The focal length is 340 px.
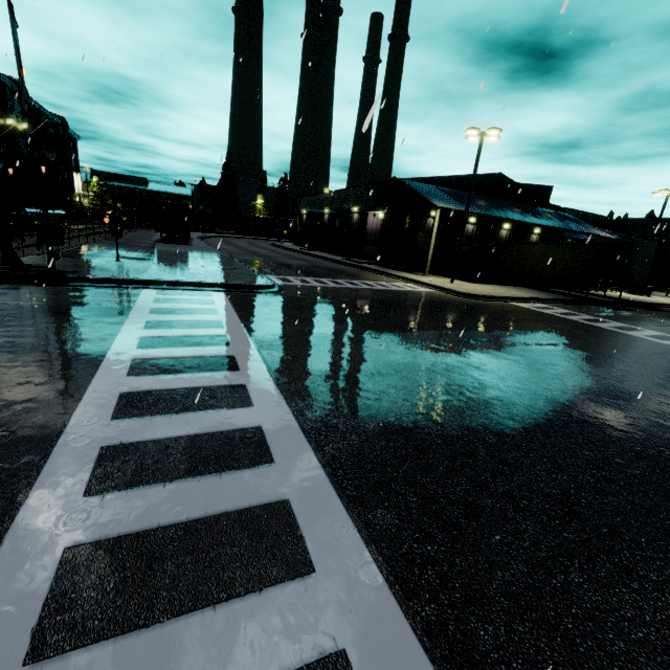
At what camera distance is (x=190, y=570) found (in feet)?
8.75

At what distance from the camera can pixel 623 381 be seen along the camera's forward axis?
27.3 feet

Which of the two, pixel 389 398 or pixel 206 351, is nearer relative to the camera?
pixel 389 398

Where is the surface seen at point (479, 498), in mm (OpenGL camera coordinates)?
(1647, -1861, -3805)

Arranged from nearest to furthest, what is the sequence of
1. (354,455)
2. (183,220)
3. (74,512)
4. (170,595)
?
(170,595) < (74,512) < (354,455) < (183,220)

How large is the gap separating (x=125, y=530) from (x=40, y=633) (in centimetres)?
80

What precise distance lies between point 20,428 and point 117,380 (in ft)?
4.93

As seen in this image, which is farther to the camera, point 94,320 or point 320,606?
point 94,320

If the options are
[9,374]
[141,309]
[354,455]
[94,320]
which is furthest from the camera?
[141,309]

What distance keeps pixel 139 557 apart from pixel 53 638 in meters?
0.62

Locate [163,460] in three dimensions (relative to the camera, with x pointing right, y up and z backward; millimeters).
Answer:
(-1960, -1432, -3836)

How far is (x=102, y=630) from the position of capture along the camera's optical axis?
222cm

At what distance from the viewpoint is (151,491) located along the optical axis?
11.1 ft

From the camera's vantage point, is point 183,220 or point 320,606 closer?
point 320,606

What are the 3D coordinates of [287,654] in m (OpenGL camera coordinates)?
(-0.31, -2.11, -2.21)

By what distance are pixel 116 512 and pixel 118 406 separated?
2079 mm

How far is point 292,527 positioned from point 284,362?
13.5 feet

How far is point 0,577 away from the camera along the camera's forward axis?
97.0 inches

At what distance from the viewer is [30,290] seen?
10383mm

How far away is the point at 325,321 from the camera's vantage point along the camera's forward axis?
35.1ft

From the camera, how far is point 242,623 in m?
2.35

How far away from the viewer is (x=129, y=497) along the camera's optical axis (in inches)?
129

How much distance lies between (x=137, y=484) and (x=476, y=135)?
1037 inches
